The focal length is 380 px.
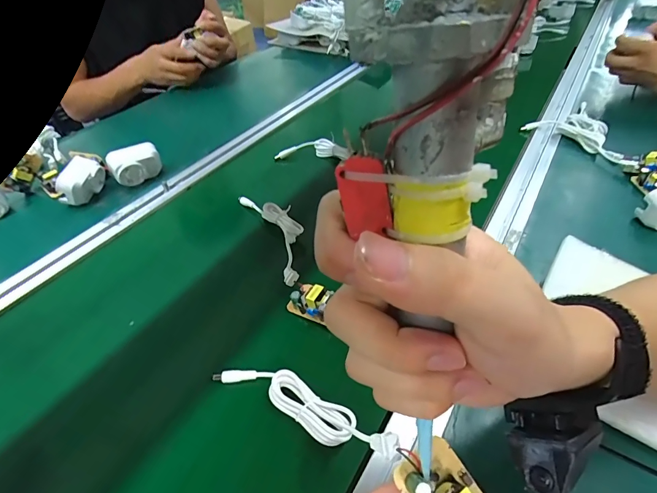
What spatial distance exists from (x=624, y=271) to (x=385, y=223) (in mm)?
353

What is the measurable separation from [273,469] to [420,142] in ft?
1.00

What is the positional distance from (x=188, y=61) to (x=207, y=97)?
81 millimetres

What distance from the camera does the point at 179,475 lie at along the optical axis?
301mm

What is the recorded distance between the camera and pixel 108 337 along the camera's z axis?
3.090ft

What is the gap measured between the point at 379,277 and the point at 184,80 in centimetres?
91.4

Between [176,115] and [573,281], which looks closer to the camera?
[573,281]

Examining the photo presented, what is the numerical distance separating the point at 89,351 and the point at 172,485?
77.1 centimetres

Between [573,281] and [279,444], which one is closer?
[279,444]

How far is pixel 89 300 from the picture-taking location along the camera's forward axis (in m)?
0.92

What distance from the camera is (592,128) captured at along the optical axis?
591 mm

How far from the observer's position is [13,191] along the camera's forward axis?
57.6cm

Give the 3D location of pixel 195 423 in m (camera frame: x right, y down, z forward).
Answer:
(-0.111, 0.149, 0.323)

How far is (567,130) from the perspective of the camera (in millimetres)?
610

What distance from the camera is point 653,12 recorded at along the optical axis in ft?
3.58

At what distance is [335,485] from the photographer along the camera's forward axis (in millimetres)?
309

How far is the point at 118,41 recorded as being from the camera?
0.95 metres

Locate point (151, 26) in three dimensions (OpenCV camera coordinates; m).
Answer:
(-0.434, -0.543, 0.961)

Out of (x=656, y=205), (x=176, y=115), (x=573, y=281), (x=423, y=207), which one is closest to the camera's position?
(x=423, y=207)

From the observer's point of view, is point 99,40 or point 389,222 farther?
point 99,40

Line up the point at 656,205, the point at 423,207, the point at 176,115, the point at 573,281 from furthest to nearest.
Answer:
the point at 176,115 → the point at 656,205 → the point at 573,281 → the point at 423,207

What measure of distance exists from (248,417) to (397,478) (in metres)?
0.16

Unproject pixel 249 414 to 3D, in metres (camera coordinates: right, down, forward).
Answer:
(-0.068, 0.146, 0.333)
